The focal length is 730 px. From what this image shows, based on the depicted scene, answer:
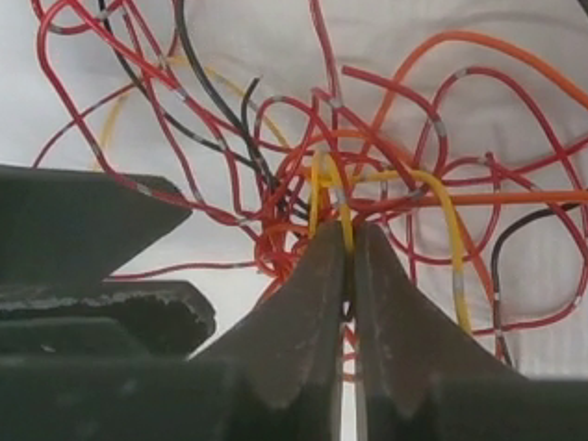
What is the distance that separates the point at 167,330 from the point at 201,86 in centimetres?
9.2

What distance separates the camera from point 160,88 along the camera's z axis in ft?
0.776

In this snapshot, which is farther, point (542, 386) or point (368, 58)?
point (368, 58)

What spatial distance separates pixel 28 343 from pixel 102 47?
134mm

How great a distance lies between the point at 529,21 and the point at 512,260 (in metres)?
0.061

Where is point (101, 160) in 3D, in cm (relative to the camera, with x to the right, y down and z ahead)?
(-7.0, -2.3, 27.1)

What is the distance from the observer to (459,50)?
158mm

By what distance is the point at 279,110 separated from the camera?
0.203 metres

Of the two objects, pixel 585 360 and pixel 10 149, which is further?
pixel 10 149

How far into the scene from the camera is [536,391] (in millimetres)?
34

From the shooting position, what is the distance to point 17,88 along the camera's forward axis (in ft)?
0.978

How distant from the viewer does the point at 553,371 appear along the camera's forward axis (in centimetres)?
18.5

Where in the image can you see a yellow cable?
[455, 232]

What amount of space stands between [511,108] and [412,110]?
2.6 cm

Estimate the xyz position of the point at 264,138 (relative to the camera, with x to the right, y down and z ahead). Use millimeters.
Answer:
(-8, -25, 213)

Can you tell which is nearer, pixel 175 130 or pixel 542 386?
pixel 542 386

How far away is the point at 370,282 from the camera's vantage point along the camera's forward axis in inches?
4.20

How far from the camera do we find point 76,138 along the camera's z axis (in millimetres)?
285
